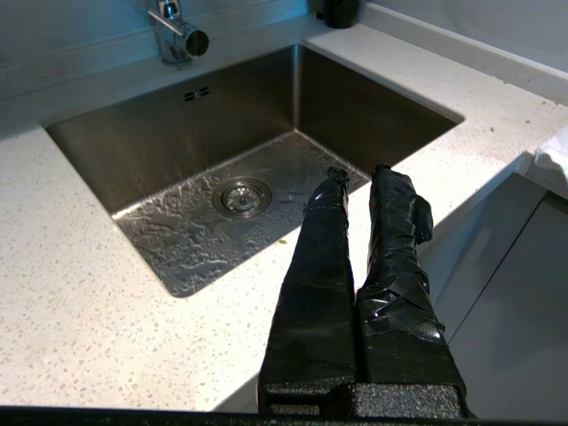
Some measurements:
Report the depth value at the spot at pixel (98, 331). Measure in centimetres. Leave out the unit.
33.2
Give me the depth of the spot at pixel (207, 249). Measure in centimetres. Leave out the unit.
68.3
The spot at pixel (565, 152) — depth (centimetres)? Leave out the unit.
49.9
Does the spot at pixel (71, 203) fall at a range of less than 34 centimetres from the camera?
no
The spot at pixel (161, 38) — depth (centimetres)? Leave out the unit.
66.2
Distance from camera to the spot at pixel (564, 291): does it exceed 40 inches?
no
